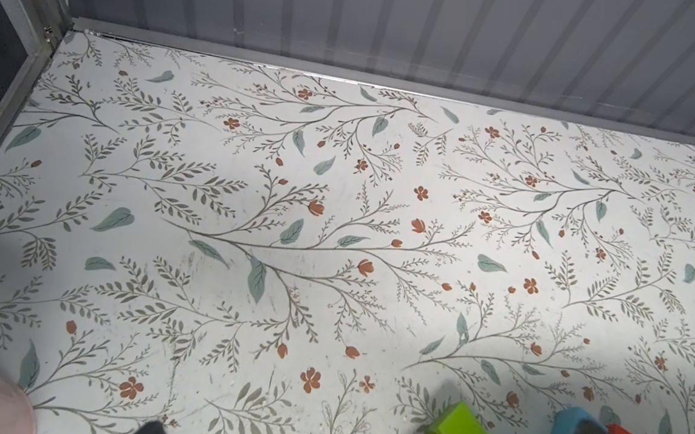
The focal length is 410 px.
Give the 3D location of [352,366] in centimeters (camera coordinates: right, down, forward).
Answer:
(0.5, 11.3, 33.3)

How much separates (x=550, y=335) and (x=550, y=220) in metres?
0.13

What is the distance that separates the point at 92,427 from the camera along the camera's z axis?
28.4cm

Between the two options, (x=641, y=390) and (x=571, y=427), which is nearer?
(x=571, y=427)

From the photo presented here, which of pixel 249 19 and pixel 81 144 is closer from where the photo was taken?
pixel 81 144

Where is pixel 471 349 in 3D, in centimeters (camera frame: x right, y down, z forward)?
(11.1, 11.0, 35.9)

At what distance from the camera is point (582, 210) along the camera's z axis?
467 millimetres

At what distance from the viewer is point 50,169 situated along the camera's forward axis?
14.54 inches

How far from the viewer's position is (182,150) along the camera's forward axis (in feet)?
1.33

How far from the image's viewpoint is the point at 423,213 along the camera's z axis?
0.42 m

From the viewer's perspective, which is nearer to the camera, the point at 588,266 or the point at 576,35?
the point at 588,266

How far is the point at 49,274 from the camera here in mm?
327

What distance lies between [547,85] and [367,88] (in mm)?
261

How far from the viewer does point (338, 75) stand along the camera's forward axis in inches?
19.67

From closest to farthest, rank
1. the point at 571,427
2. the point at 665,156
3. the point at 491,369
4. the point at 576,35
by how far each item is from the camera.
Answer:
the point at 571,427 < the point at 491,369 < the point at 576,35 < the point at 665,156

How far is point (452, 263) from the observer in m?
0.40

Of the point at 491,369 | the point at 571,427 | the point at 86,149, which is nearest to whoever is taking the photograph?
the point at 571,427

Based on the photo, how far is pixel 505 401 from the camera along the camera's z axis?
1.122ft

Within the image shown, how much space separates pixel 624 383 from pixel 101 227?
0.48 meters

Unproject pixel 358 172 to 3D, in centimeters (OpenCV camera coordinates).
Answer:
(1.3, -4.5, 43.3)

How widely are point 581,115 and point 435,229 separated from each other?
0.35 metres

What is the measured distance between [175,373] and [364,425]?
0.475 feet

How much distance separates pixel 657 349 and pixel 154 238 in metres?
0.49
